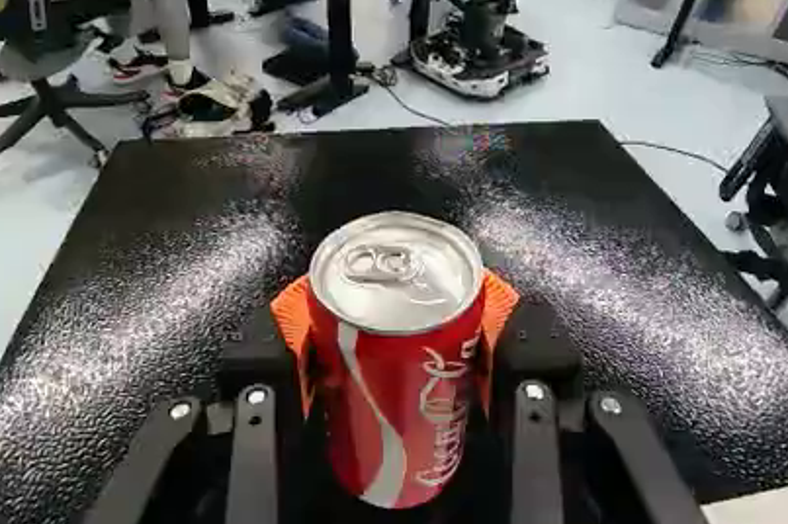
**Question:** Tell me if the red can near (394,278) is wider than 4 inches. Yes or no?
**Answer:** No.

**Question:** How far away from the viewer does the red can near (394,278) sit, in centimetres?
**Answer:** 14.3 centimetres.

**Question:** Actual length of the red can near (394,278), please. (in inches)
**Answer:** 4.3 inches.

